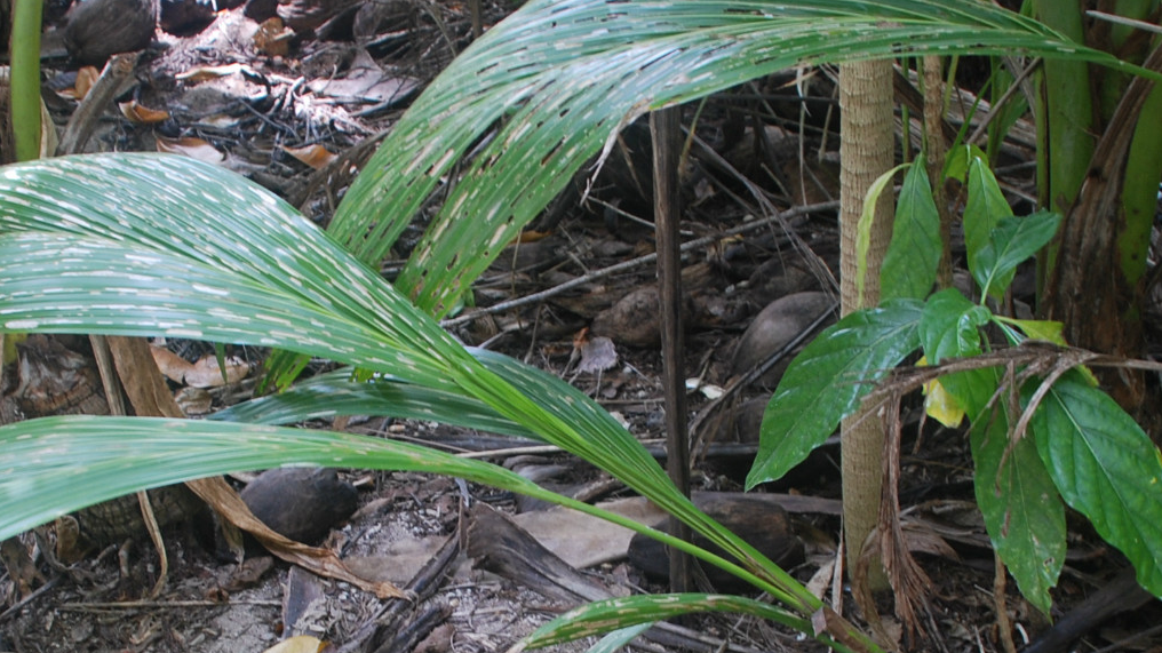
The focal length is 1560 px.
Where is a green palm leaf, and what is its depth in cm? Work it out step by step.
Location: (627, 78)
Opposite edges: (332, 225), (1034, 22)
Span in pixels = √((1034 − 332)² + (225 − 22)²) = 731 px
Real span ≈ 80.7 cm
Depth = focal length × real span ÷ span in pixels = 1560 × 80.7 ÷ 731 = 172.2 cm
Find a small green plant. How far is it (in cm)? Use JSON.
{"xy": [987, 390], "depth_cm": 182.3}
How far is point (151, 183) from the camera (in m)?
1.914
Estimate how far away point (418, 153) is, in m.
1.752
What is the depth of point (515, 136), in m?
1.692
